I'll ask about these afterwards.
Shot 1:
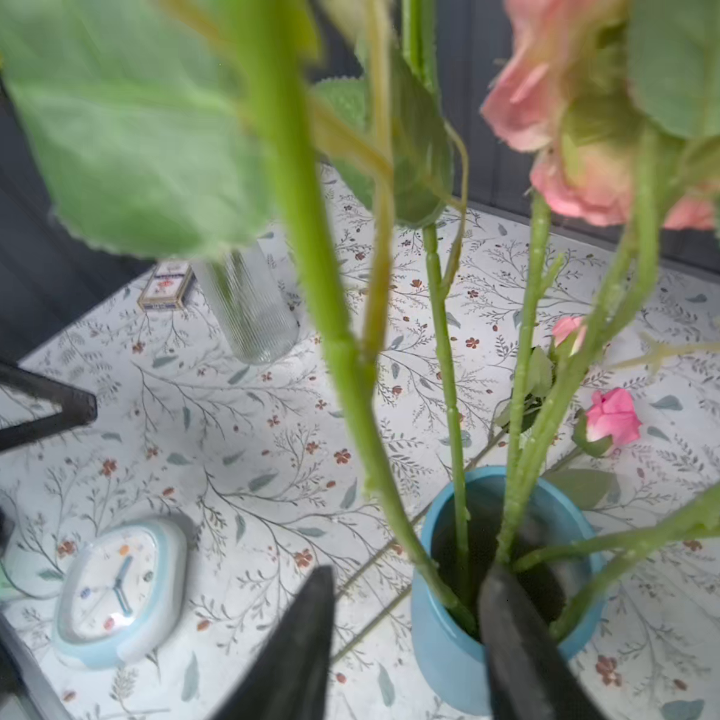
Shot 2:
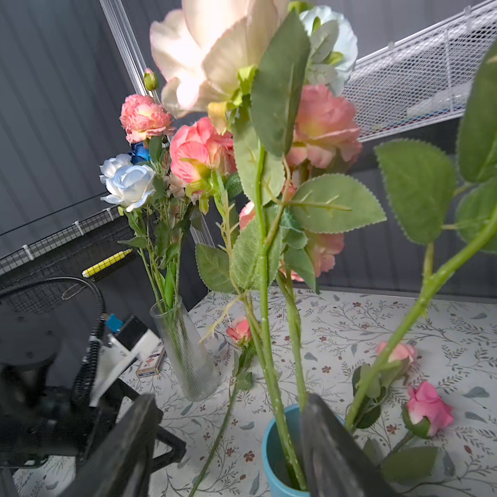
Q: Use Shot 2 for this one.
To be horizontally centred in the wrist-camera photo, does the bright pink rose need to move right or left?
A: Left
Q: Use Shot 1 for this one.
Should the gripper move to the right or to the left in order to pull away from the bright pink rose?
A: Left
